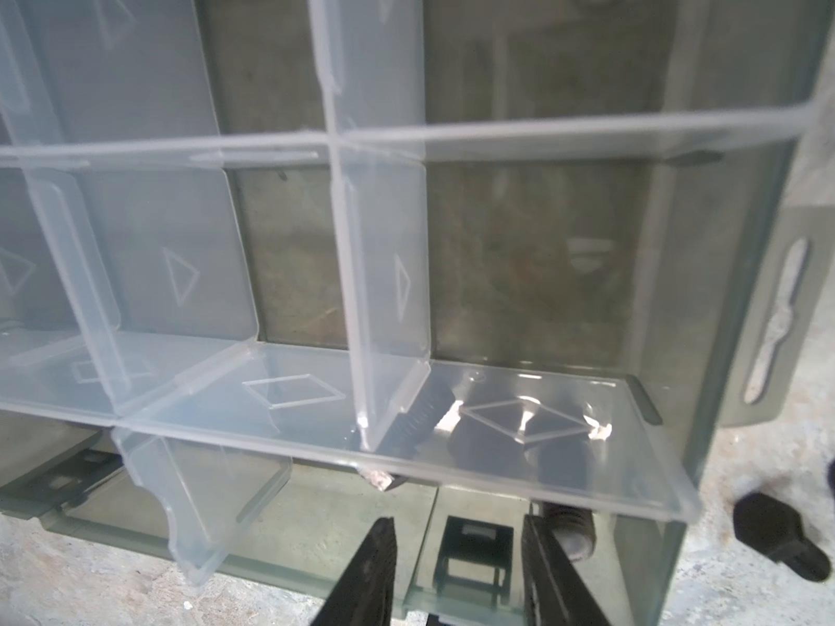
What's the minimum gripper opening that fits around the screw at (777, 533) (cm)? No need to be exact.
2 cm
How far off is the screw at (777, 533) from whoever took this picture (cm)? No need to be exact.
12 cm
